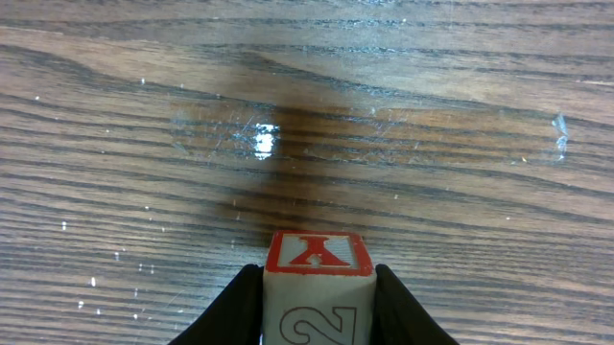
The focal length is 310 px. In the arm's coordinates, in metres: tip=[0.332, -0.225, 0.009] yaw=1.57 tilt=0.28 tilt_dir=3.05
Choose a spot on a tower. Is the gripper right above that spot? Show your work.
Tower: at (317, 321)
Spot straight below the gripper: (304, 283)
Gap right in the picture ≈ 0.002 m
Gap up in the picture ≈ 0.000 m
Picture right, in the arm's axes = (cos(yaw), sin(yaw)) = (cos(1.57), sin(1.57)) = (0.001, 1.000)
Picture up, in the arm's axes = (-sin(yaw), cos(yaw)) = (-1.000, 0.001)
Move = gap right · picture right + gap up · picture up = 0.002 · (0.001, 1.000) + 0.000 · (-1.000, 0.001) = (0.000, 0.002) m
New position = tip + move = (0.332, -0.225) + (0.000, 0.002) = (0.332, -0.223) m
Length of the move = √(0.000² + 0.002²) = 0.002 m
Lined up (within 0.02 m)? 0.002 < 0.02, so yes
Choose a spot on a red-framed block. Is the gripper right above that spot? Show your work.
Red-framed block: at (318, 253)
Spot straight below the gripper: (304, 283)
Gap right in the picture ≈ 0.003 m
Gap up in the picture ≈ 0.012 m
Picture right, in the arm's axes = (cos(yaw), sin(yaw)) = (cos(1.57), sin(1.57)) = (0.001, 1.000)
Picture up, in the arm's axes = (-sin(yaw), cos(yaw)) = (-1.000, 0.001)
Move = gap right · picture right + gap up · picture up = 0.003 · (0.001, 1.000) + 0.012 · (-1.000, 0.001) = (-0.012, 0.003) m
New position = tip + move = (0.332, -0.225) + (-0.012, 0.003) = (0.320, -0.222) m
Length of the move = √((-0.012)² + 0.003²) = 0.012 m
Lined up (within 0.02 m)? 0.012 < 0.02, so yes
